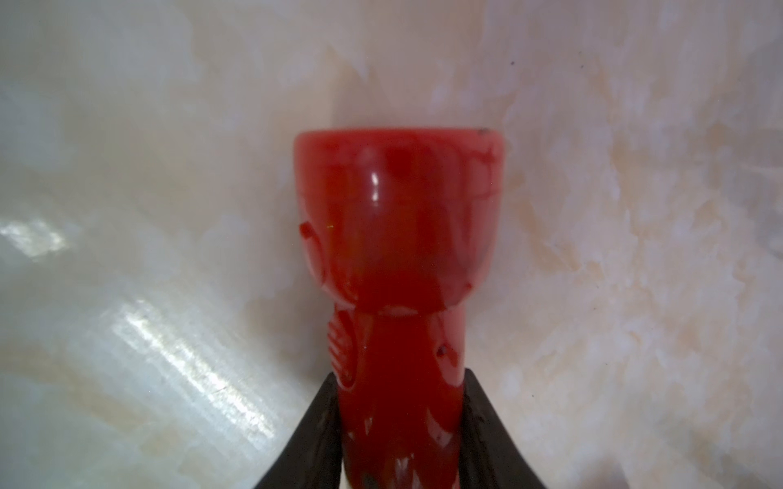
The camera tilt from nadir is 23°.
